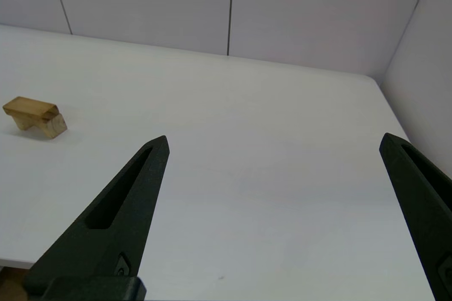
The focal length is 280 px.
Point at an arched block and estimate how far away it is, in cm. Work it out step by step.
Pixel: (34, 116)
Endpoints: (32, 126), (39, 101)
Size in the image = √((39 - 32)² + (126 - 101)²) = 26 px
Physical size ≈ 3.7 cm
Depth = focal length × physical size / size in the image = 280 × 3.7 / 26 = 39.8 cm
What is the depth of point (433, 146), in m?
0.46
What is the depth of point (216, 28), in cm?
62.5
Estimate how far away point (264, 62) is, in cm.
65.7
